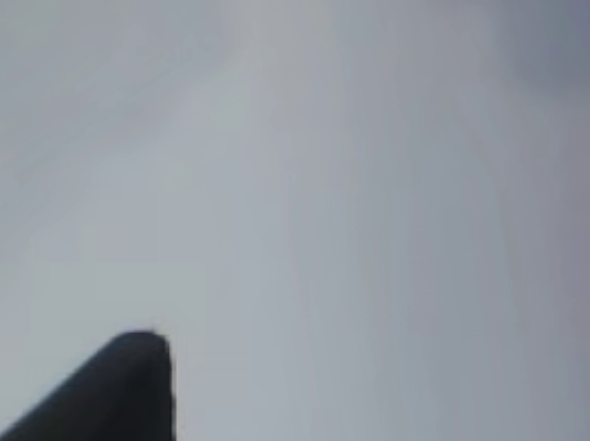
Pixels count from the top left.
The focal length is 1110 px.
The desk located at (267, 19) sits 26.1 centimeters from the camera.
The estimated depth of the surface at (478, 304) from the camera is 26.5 centimeters.
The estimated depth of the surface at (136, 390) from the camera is 10.9 centimeters.
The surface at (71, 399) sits 10.5 centimeters from the camera.
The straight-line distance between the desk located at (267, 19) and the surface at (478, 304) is 8.4 centimeters.
